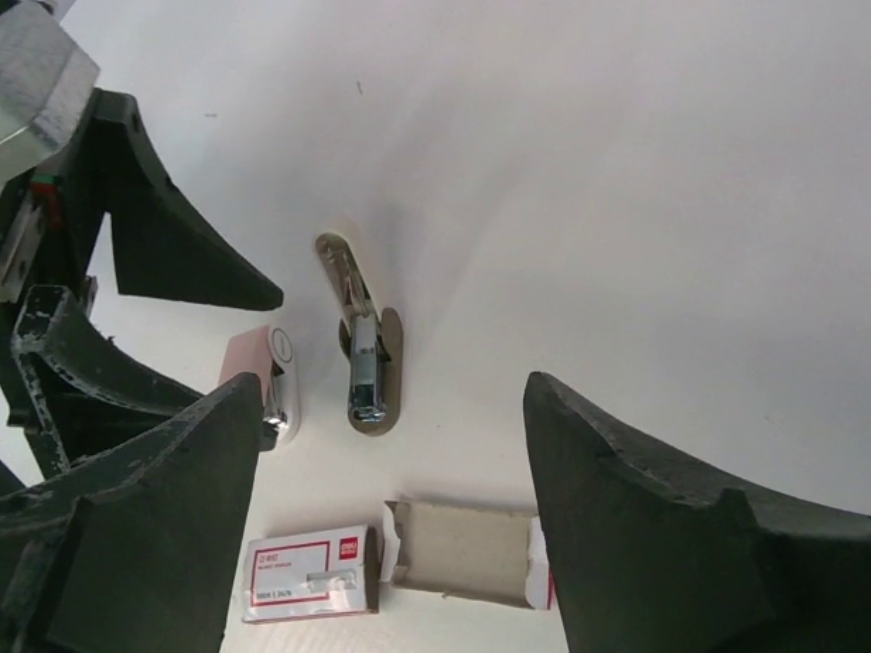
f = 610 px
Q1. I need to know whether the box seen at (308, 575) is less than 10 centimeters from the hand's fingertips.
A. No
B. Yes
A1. A

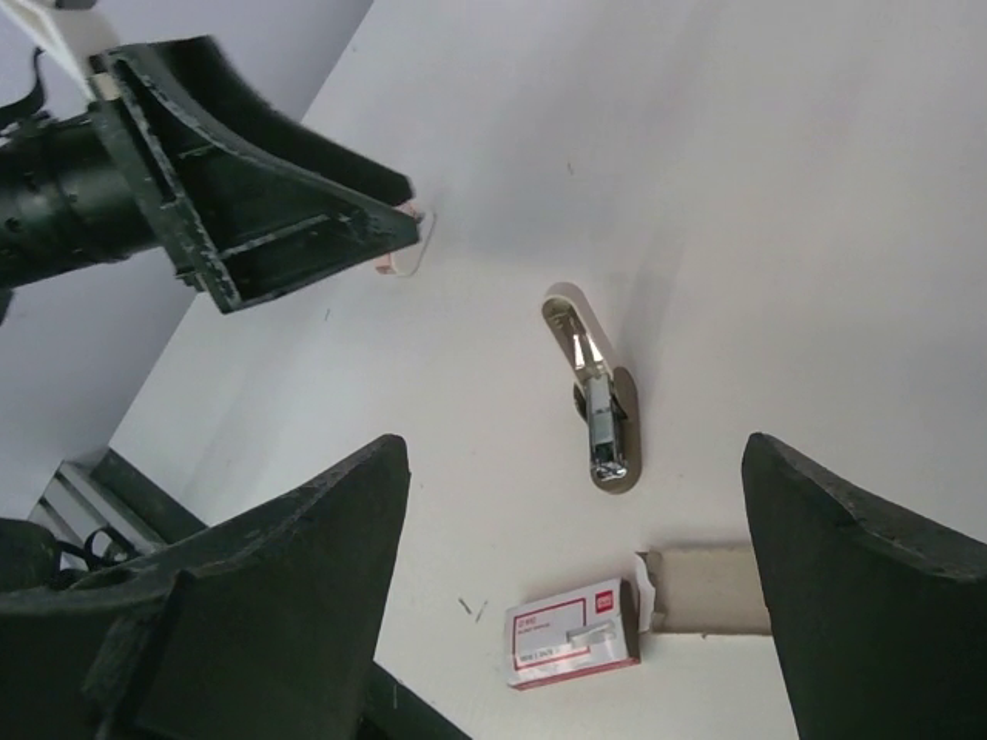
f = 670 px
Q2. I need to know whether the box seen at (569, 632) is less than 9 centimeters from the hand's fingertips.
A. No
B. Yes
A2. A

